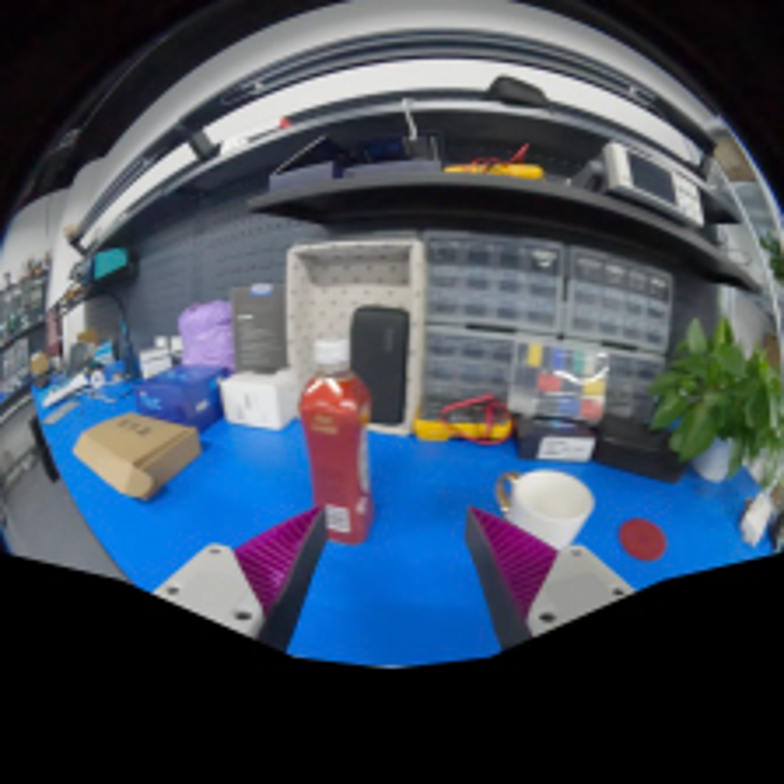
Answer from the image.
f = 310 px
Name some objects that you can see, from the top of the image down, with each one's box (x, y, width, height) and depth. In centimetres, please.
1. clear plastic drawer cabinet: [564, 248, 108, 106], 47.4 cm
2. purple plastic bag: [178, 301, 56, 70], 64.8 cm
3. black power bank: [350, 304, 60, 120], 52.5 cm
4. red ketchup bottle: [301, 340, 73, 202], 25.5 cm
5. white box: [140, 346, 32, 32], 84.4 cm
6. blue box: [136, 364, 92, 66], 50.6 cm
7. white box: [220, 371, 81, 59], 56.6 cm
8. white mug: [497, 469, 98, 81], 30.3 cm

